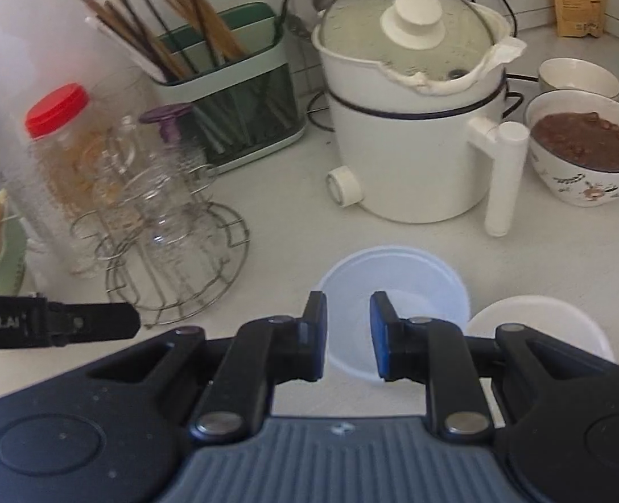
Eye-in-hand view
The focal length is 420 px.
**Pixel (46, 30) is how far from the camera, in millimetres?**
389

**Is pixel (552, 77) less than 980 mm out from the lens? Return a boolean.**
True

**Report the depth value at pixel (153, 145). In millimetres, please.**
388

**Depth order question: does pixel (452, 342) come after pixel (413, 160) going away from the camera? Return a boolean.**
False

**Camera-to-pixel (488, 132) range, in millimetres?**
288

**what is distance of pixel (79, 56) to the camera
In millimetres, please.**
429

**Can you measure pixel (552, 77) to pixel (153, 145), in millimetres?**
486

